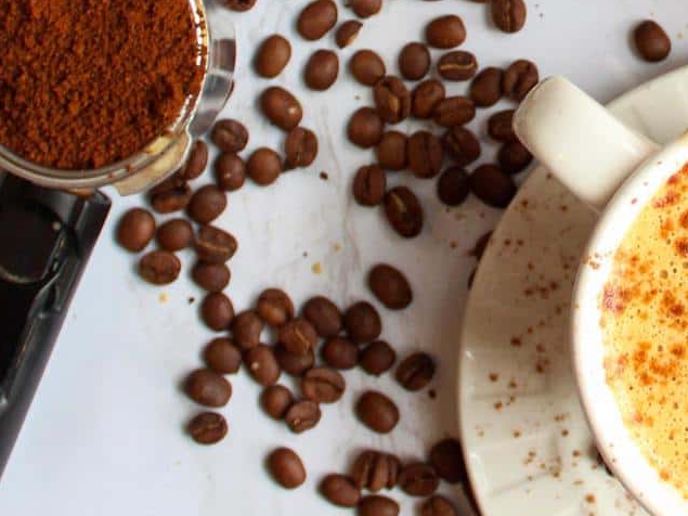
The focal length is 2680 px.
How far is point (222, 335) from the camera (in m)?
0.657
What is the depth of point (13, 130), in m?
0.621
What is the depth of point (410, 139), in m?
0.657
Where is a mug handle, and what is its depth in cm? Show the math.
Pixel: (580, 139)
Opposite edges: (527, 97), (626, 178)
Size in pixels = √((626 - 527)² + (178 - 97)²) = 128 px
Actual size ≈ 2.7 cm
Distance from the camera = focal length × actual size / size in pixels = 2680 × 2.7 / 128 = 56.5 cm
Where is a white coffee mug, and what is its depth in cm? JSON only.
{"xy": [624, 194], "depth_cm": 56.1}
